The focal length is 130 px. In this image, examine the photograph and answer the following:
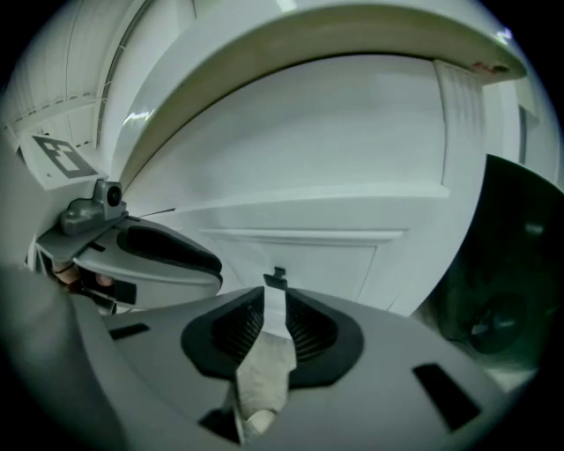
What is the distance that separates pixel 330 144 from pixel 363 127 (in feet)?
0.080

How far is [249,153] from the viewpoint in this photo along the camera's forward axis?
99 mm

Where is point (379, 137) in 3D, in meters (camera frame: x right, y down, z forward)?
(0.066, -0.055, 0.063)

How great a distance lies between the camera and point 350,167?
8.1cm

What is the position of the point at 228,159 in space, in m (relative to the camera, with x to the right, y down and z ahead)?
(-0.042, -0.057, 0.107)

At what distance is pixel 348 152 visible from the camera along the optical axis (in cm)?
7.6

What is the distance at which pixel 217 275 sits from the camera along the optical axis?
97 millimetres

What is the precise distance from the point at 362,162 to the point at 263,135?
72 millimetres

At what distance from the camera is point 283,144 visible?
0.087 metres

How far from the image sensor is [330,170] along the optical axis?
87 mm

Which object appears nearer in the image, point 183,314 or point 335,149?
point 183,314

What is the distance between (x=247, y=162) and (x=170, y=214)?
177 mm

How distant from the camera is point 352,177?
3.29 inches

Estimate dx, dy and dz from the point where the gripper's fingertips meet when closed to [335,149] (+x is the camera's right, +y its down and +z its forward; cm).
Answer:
(4.7, -10.4, -2.9)

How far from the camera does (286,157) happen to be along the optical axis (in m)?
0.092

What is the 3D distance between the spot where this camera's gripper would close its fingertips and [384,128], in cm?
14.4

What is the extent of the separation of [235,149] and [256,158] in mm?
20

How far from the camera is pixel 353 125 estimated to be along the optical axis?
0.065m

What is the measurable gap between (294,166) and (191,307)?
0.117 metres

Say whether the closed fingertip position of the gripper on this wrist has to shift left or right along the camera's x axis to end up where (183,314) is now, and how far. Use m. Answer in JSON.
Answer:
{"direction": "left", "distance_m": 0.043}

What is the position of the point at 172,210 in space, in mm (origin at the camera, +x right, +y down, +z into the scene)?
(-170, -24, 185)

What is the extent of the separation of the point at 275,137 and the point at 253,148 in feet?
0.065
